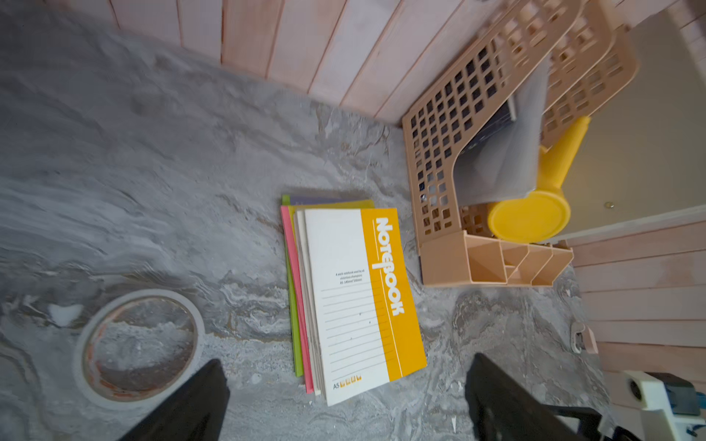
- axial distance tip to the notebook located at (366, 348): 14 centimeters
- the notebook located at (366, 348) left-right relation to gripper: Right
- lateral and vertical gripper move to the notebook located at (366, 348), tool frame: 2 centimeters to the right, 17 centimeters down
